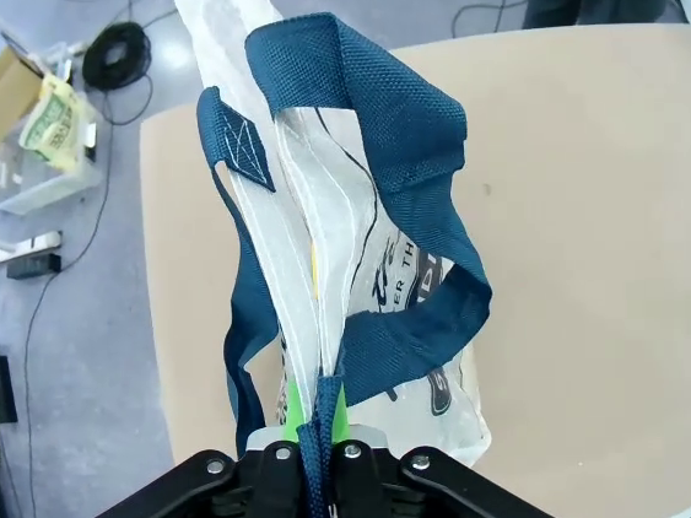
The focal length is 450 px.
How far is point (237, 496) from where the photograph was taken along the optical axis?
9.1 cm

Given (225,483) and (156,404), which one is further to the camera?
(156,404)

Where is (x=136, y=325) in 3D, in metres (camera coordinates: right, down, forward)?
(-0.727, 0.232, 1.427)

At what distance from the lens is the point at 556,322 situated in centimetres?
40.1

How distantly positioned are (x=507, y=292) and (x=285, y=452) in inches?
13.91

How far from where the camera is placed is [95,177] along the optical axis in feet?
5.03

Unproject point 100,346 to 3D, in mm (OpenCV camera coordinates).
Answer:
(-898, 320, 1441)

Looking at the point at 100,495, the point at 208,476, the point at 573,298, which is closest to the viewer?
the point at 208,476

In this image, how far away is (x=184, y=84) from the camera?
1.56m

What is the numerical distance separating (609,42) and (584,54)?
5.1 cm

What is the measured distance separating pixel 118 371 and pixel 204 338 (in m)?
1.23

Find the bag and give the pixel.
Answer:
[343,274]

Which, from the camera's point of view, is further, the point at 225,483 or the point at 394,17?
the point at 394,17

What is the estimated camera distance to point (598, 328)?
0.40 m

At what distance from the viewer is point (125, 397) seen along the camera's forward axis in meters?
1.40

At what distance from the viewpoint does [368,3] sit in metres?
1.46

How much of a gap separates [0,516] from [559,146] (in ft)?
8.17

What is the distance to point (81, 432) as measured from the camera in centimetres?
140.4
